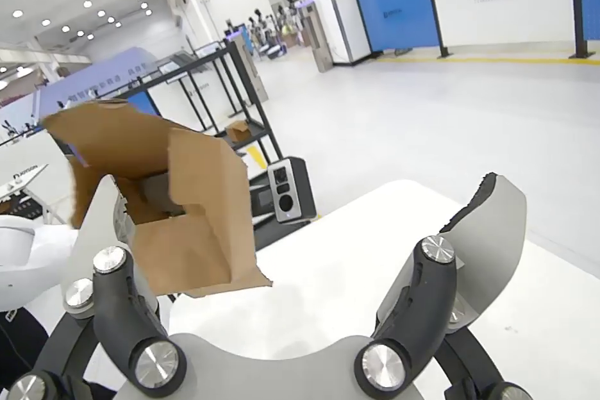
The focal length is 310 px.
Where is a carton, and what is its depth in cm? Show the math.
Pixel: (193, 224)
Opposite edges: (137, 111), (175, 293)
Size in pixels = √((175 − 137)² + (293 − 111)²) = 186 px
Real size ≈ 9.7 cm
Distance from the camera = focal length × real size / size in pixels = 310 × 9.7 / 186 = 16.2 cm
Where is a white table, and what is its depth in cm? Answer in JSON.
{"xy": [565, 288], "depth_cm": 35.9}
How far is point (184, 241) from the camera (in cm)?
16.7
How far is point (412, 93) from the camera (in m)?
2.890
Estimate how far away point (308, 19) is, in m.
4.705
